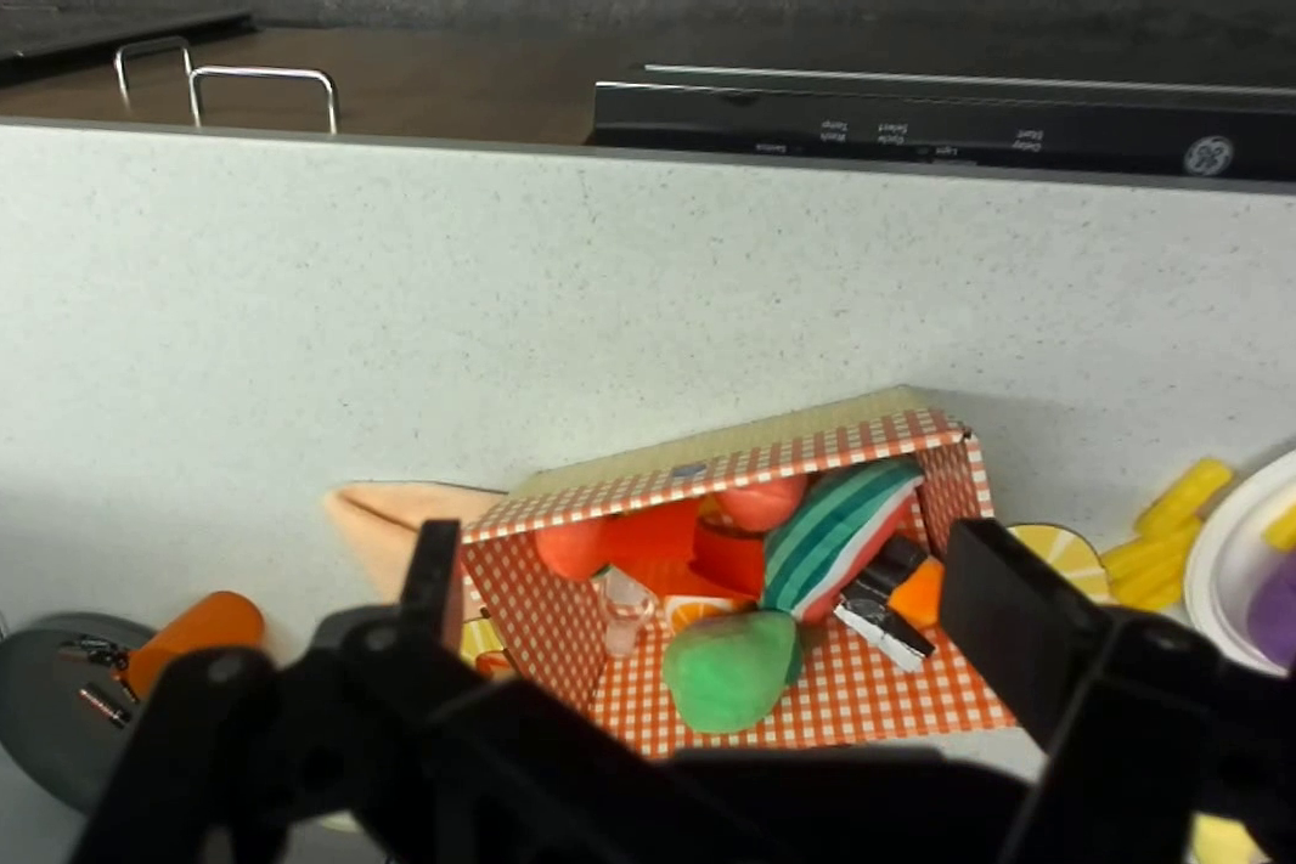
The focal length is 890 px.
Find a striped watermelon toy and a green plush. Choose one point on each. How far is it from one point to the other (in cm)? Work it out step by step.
Striped watermelon toy: at (835, 534), depth ≈ 47.7 cm
Green plush: at (731, 673), depth ≈ 48.5 cm
Difference across the image ≈ 9.4 cm
Depth difference = 48.5 - 47.7 = 0.8 cm
Straight-line distance = √(difference across the image² + depth difference²) = √(9.4² + 0.8²) = 9.4 cm
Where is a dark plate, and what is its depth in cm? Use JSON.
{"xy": [56, 711], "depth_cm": 80.0}
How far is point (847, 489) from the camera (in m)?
0.476
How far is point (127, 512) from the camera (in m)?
0.680
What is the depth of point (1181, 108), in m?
0.449
